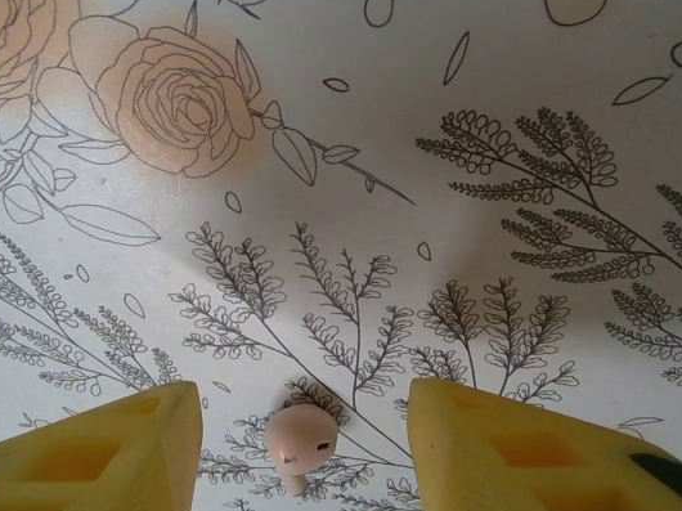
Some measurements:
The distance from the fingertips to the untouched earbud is 3cm.
